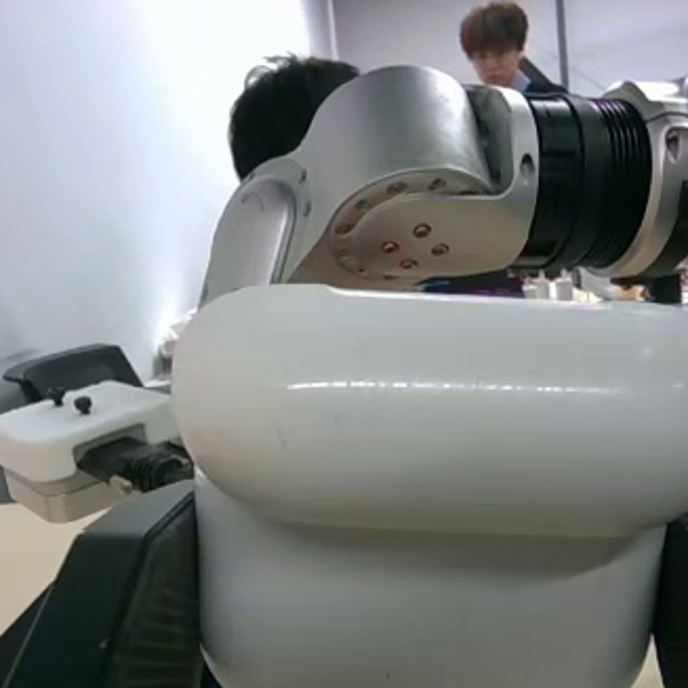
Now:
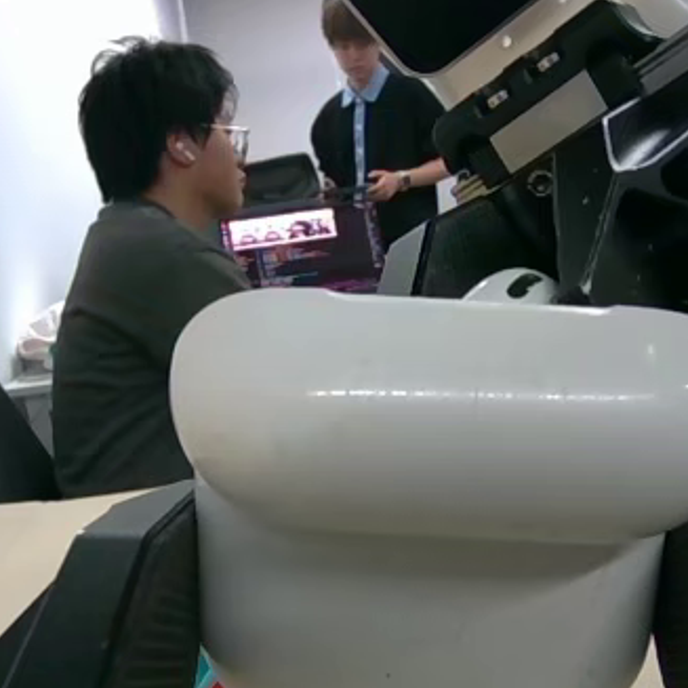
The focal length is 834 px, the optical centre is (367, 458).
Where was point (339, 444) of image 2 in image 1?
moved
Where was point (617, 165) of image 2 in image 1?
moved
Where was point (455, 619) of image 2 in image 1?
moved
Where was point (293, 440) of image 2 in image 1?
moved
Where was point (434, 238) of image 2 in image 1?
moved
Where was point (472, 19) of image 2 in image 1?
moved
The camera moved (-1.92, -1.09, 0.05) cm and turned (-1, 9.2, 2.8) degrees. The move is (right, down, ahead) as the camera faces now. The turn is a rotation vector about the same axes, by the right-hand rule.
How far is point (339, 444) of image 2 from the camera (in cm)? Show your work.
Match in image 1: it moved, so can't triangulate
Depth by eye ~ 7.5 cm
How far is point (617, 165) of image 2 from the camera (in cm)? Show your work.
Match in image 1: it moved, so can't triangulate
Depth by eye ~ 12.6 cm
